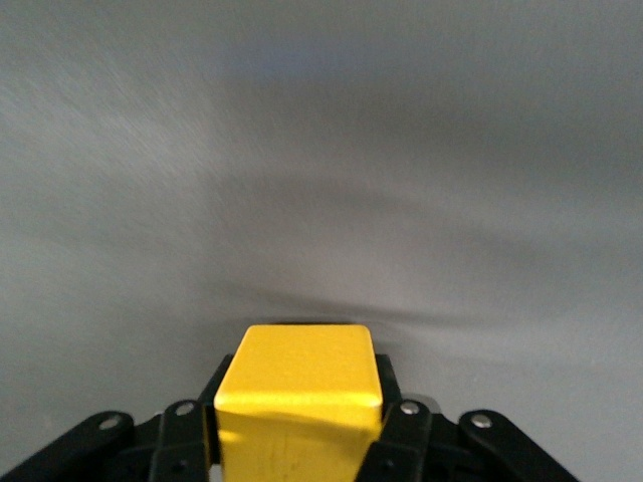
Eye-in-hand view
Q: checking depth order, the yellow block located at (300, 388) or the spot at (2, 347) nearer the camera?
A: The yellow block located at (300, 388)
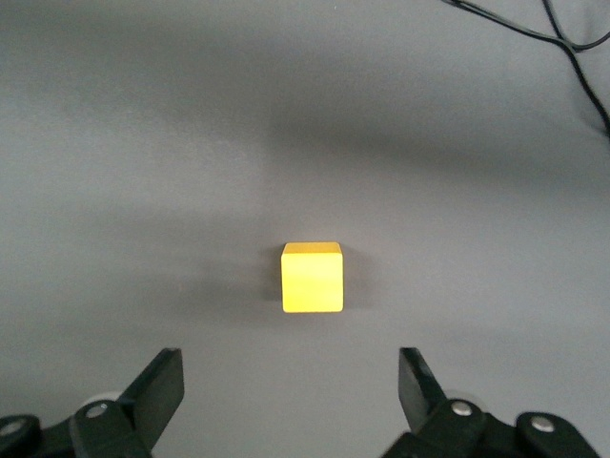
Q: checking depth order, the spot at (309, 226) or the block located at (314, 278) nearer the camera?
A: The block located at (314, 278)
